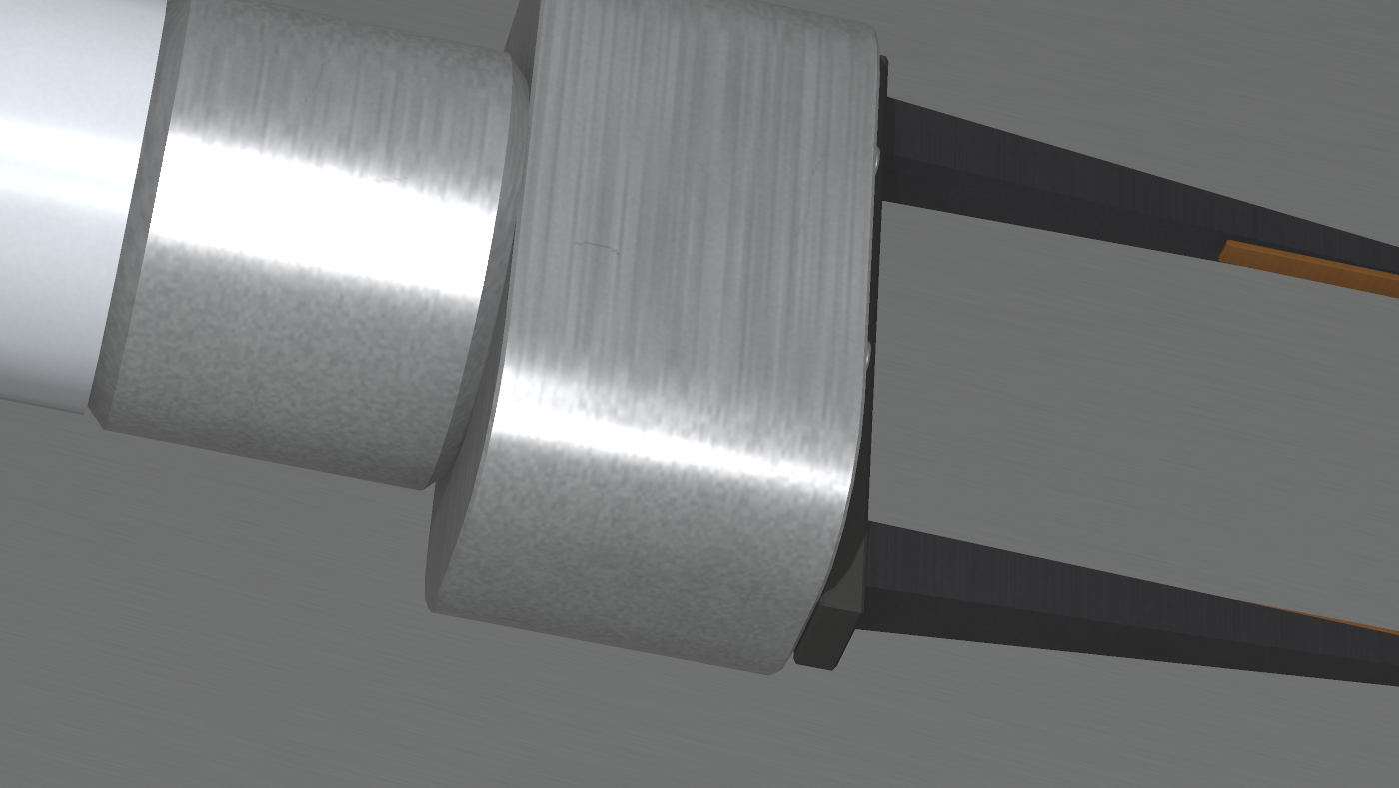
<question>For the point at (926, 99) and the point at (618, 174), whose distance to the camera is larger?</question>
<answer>the point at (926, 99)</answer>
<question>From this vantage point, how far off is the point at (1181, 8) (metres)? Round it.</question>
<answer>2.2m</answer>
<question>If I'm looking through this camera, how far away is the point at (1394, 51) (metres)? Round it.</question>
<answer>2.2m</answer>
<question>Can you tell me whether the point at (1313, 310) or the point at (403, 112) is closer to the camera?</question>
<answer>the point at (403, 112)</answer>
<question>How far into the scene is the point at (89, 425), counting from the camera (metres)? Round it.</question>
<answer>2.0m</answer>
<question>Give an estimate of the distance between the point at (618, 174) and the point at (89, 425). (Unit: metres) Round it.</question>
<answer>1.5m</answer>
